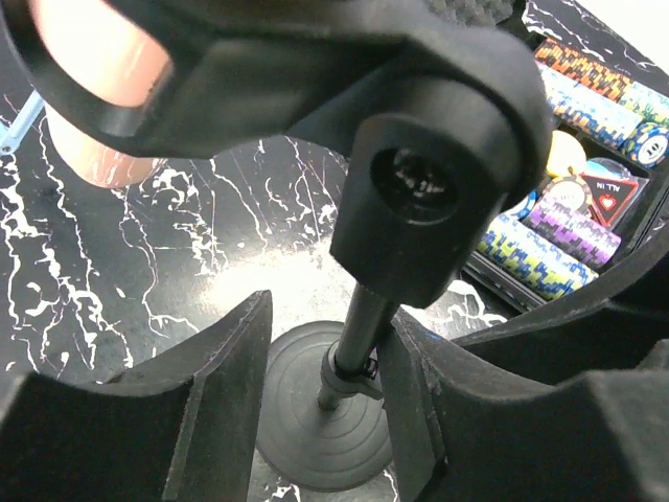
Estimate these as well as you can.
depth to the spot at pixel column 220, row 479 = 8.2 cm
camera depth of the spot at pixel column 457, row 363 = 8.3 cm
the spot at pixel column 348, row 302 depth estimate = 33.2 cm
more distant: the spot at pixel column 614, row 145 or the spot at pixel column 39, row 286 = The spot at pixel column 614, row 145
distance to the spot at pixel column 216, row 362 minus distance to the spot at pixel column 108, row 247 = -26.1 cm
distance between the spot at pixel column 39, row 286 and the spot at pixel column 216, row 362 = 32.0 cm
